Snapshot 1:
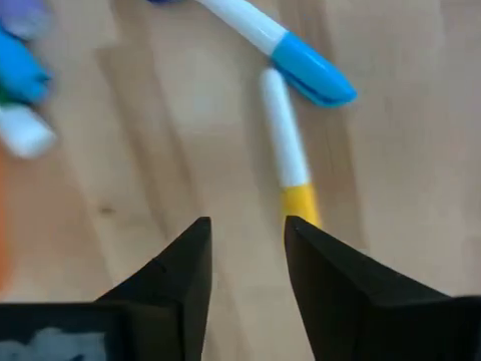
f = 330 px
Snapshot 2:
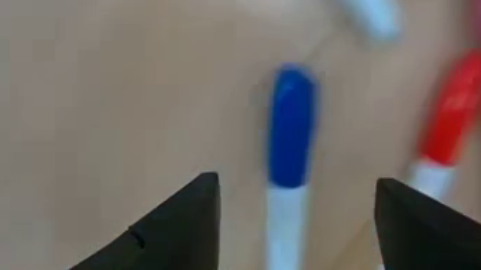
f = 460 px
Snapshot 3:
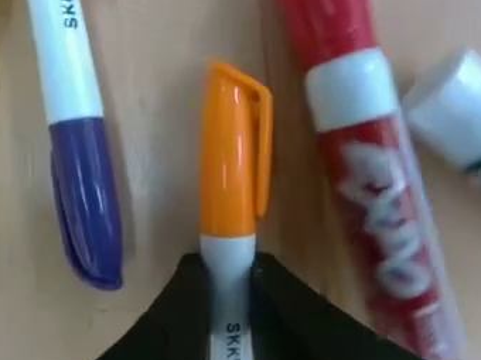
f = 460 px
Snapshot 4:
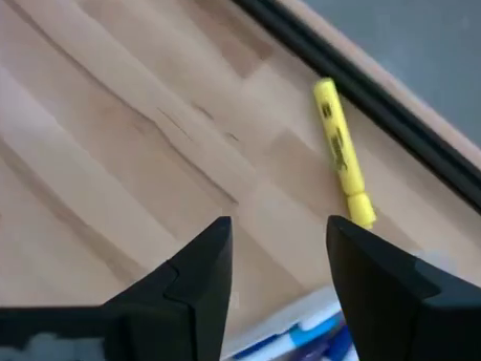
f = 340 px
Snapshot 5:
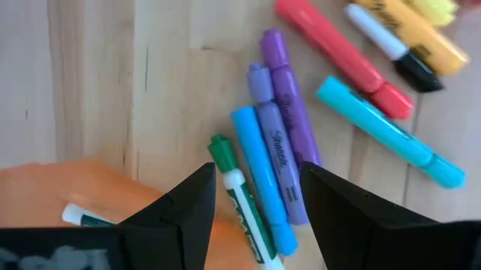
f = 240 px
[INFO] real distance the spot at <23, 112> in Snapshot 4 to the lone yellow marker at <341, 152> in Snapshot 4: 10.9 inches
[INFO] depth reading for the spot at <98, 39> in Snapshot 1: 5.5 inches
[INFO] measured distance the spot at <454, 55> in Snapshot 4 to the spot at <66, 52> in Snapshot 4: 40.6 inches
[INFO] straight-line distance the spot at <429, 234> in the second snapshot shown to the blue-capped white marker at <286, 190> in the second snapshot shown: 2.7 inches
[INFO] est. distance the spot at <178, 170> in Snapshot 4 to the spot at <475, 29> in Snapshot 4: 42.5 inches
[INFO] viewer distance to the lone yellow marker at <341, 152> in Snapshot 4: 10.7 inches
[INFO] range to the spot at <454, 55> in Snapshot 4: 37.3 inches
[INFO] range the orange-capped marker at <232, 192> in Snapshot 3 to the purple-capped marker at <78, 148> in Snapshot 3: 1.2 inches
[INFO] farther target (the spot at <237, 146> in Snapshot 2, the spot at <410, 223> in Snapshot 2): the spot at <237, 146> in Snapshot 2
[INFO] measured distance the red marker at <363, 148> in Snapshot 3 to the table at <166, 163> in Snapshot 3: 1.6 inches
